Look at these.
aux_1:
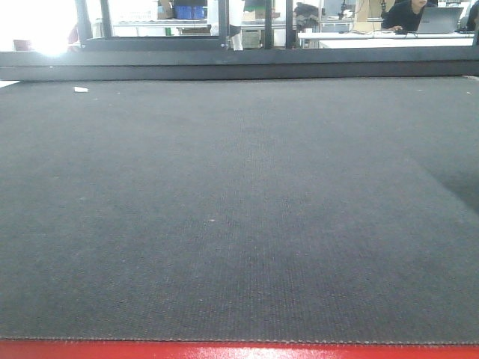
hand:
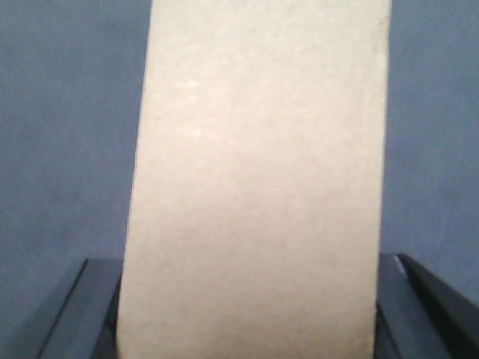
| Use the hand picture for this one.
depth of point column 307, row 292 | 0.09m. |
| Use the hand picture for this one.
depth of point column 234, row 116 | 0.09m. |
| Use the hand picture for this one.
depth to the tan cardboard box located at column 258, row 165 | 0.09m. |
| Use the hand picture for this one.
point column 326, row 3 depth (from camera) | 0.09m. |
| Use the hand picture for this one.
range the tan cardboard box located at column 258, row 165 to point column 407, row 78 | 0.50m. |
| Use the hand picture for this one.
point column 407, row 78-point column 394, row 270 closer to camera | Point column 394, row 270. |
